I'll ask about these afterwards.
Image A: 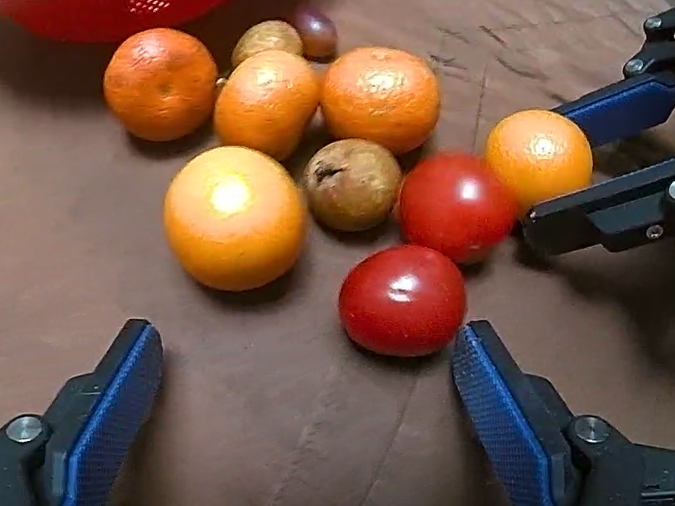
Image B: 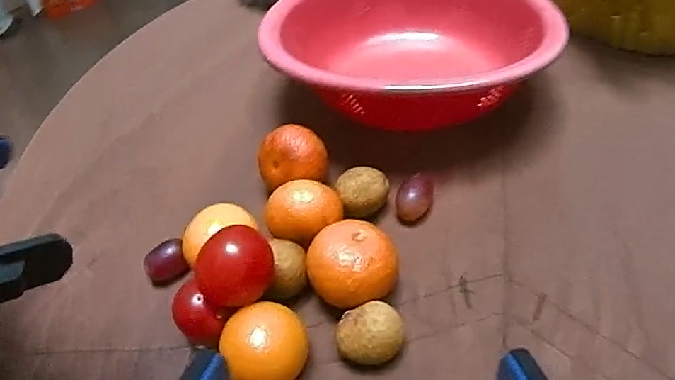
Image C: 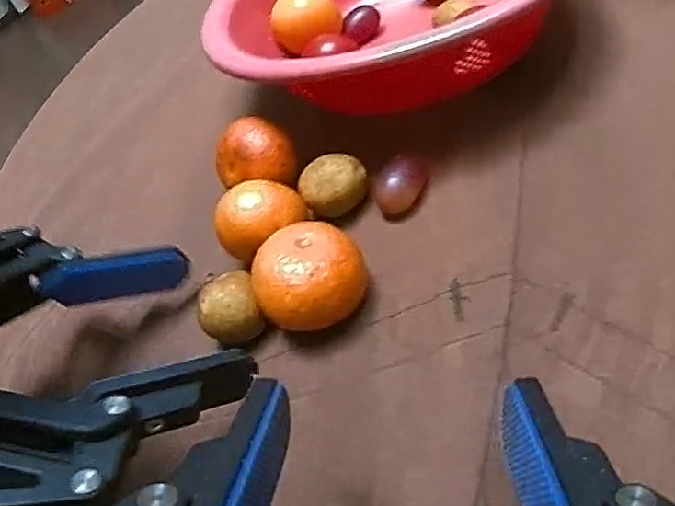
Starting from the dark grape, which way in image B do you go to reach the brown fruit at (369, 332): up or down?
down
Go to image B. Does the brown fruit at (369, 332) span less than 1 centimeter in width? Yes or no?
no
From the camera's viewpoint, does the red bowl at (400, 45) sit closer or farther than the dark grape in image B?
farther
